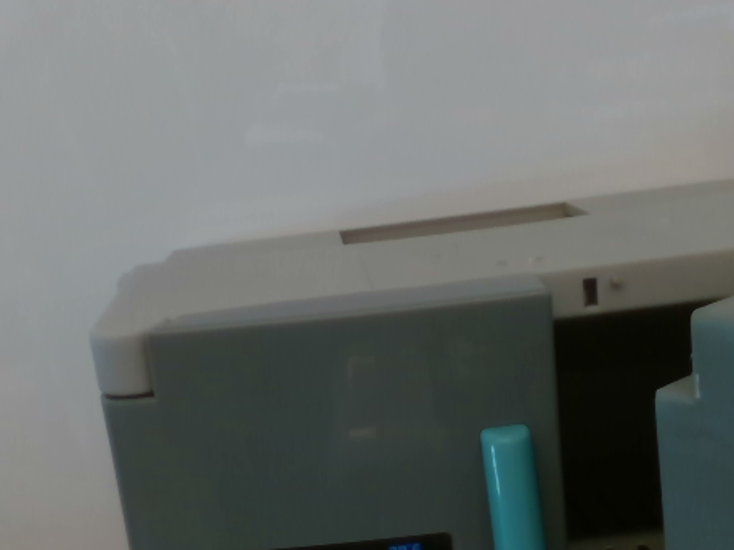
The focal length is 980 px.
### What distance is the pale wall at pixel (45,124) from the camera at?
~57.2 centimetres.

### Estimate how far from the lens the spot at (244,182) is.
~59.2 centimetres.

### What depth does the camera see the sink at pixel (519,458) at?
Sink not found.

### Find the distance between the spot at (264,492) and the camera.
~36.3 centimetres.

